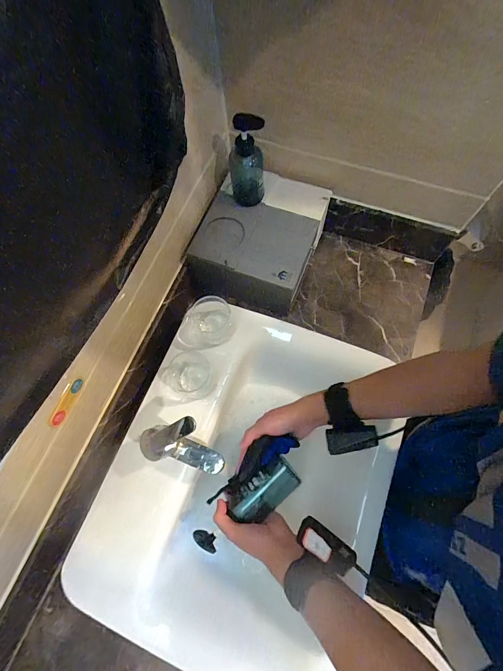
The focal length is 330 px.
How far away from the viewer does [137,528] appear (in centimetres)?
53.1

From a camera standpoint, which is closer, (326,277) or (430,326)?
(326,277)

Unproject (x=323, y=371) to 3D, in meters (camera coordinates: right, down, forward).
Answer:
(0.141, 0.069, 0.634)

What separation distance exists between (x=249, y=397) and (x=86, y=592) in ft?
1.293

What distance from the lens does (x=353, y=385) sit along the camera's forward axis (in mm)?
464

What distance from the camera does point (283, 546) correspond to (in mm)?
441

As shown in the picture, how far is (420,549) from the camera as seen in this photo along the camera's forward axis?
477 mm

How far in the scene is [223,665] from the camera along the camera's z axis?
1.532 feet

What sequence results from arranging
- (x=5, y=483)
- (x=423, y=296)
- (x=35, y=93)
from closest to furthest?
(x=35, y=93) < (x=5, y=483) < (x=423, y=296)

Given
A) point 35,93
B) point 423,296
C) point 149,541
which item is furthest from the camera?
point 423,296

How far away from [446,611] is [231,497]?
0.926 feet

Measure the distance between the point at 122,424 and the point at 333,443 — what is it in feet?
1.268

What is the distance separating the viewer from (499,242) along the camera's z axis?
3.534 feet

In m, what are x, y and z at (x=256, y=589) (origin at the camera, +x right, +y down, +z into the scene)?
(0.009, 0.413, 0.531)

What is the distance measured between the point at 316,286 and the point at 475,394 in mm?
419

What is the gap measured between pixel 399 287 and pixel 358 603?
59.5 centimetres

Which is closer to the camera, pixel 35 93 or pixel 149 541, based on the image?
pixel 35 93

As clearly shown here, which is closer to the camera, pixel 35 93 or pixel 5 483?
pixel 35 93

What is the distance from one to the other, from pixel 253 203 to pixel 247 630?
2.493 ft

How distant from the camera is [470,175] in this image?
1.913ft

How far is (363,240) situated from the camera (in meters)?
0.765

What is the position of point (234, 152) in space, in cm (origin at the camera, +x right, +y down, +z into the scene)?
(-3.3, -34.6, 61.5)

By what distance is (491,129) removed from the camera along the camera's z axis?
0.494 m
